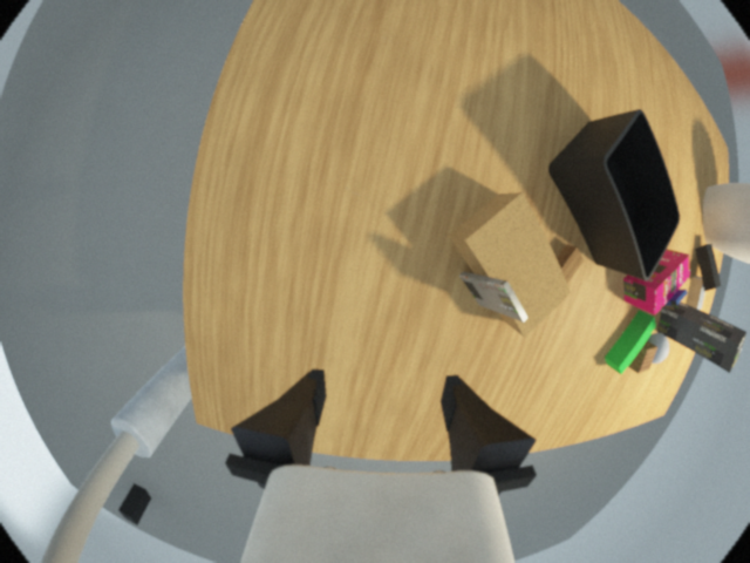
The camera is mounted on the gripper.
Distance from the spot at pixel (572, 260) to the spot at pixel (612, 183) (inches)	4.2
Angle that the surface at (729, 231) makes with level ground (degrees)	84
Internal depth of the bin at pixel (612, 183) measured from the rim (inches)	3.1
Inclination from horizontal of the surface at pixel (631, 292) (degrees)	90
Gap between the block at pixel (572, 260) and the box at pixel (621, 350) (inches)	7.7
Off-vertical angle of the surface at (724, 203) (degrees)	8
